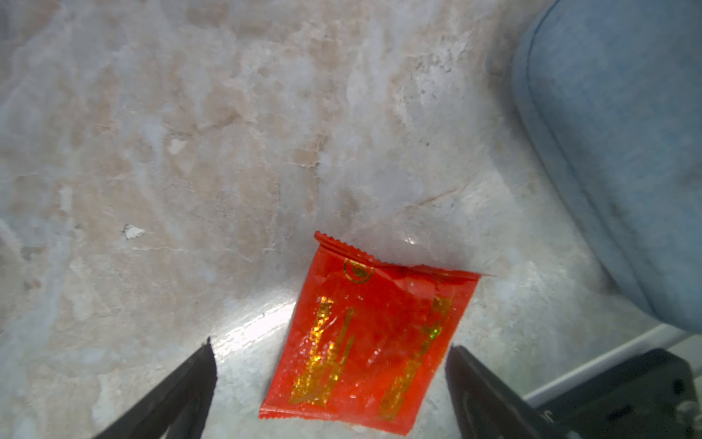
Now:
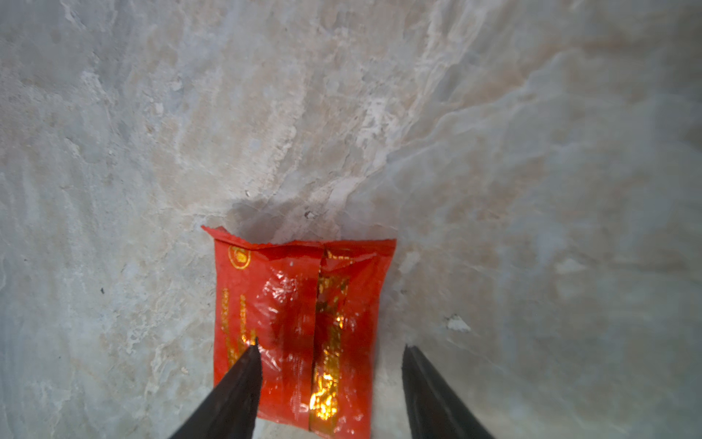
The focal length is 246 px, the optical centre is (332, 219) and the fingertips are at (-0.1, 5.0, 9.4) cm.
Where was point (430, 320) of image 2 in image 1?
[112, 240]
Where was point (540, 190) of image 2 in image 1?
[124, 93]
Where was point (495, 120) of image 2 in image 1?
[58, 44]
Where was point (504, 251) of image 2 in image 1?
[129, 154]
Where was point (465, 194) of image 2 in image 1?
[73, 118]
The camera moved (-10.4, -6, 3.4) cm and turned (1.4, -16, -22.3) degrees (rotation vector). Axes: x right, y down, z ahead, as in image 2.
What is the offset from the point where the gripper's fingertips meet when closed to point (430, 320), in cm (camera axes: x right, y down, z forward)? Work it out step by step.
Match in image 1: (112, 240)
Lens distortion: small
Corrected for the turn = (112, 240) rotated by (-1.4, 16, 22.3) degrees = (218, 183)
Shift in x = 218 - 430 = -212 px
Pixels from centre = 218 - 332 = -114 px
Depth = (focal length × move right - pixels from centre × move ahead) / shift = (246 × (-10.4) - (-114) × 3.4) / (-212) = (-2558.4 - (-387.6)) / (-212) = -2170.8 / (-212) = 10.2 cm
Right of the camera ≈ 4.1 cm
Down from the camera ≈ 3.9 cm
From the fingertips = (right, down, depth) - fingertips = (4.1, 3.9, 10.2) - (-0.1, 5.0, 9.4) = (4.2, -1.1, 0.8) cm
Is that point where the fingertips would close? maybe
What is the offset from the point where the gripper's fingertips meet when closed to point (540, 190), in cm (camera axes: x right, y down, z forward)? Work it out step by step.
Match in image 1: (124, 93)
Lens distortion: small
Corrected for the turn = (124, 93) rotated by (-1.4, 16, 22.3) degrees = (271, 70)
Shift in x = 271 - 540 = -269 px
Pixels from centre = 271 - 332 = -61 px
Depth = (focal length × move right - pixels from centre × move ahead) / shift = (246 × (-10.4) - (-61) × 3.4) / (-269) = (-2558.4 - (-207.4)) / (-269) = -2351 / (-269) = 8.7 cm
Right of the camera = (x - centre x) × depth / focal length = (540 - 332) × 8.7 / 246 = 7.4 cm
Down from the camera = (y - centre y) × depth / focal length = (190 - 219) × 8.7 / 246 = -1.0 cm
From the fingertips = (right, down, depth) - fingertips = (7.4, -1.0, 8.7) - (-0.1, 5.0, 9.4) = (7.5, -6.0, -0.7) cm
Is that point where the fingertips would close? no
